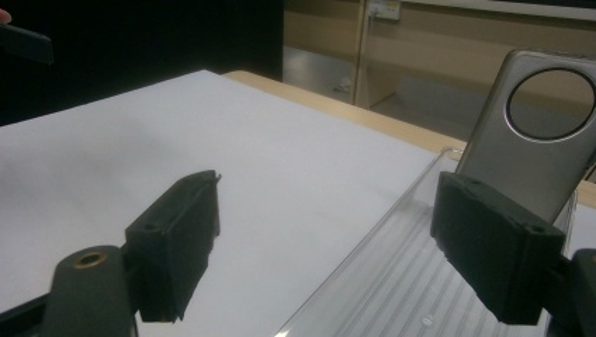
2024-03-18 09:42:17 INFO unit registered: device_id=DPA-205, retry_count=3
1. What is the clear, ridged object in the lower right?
It is a transparent plastic tray with a ridged bottom.
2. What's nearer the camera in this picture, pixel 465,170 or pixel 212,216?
Pixel 212,216.
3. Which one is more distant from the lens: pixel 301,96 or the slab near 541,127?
The slab near 541,127.
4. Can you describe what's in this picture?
Two dark gripper fingers reach over a table with a white surface, where a grey device with a round black face stands in a clear tray, while a hand at the upper left holds a dark object.
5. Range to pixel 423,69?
Roughly 1589 millimeters.
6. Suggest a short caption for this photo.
Robot gripper above a white-topped table
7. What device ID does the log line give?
The device ID in the log line is DPA-205.
